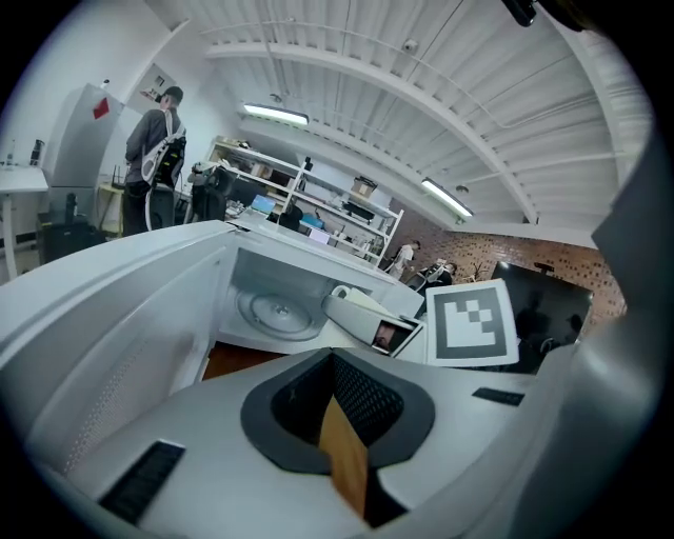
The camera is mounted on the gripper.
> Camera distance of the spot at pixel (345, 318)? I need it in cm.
15.9 centimeters
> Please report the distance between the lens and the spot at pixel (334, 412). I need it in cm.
25.1 centimeters
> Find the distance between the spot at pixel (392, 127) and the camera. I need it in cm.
188.1 centimeters
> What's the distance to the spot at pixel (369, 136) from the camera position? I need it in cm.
231.7 centimeters
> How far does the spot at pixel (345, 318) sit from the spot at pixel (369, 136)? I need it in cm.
325.9 centimeters
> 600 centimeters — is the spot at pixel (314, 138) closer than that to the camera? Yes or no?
yes
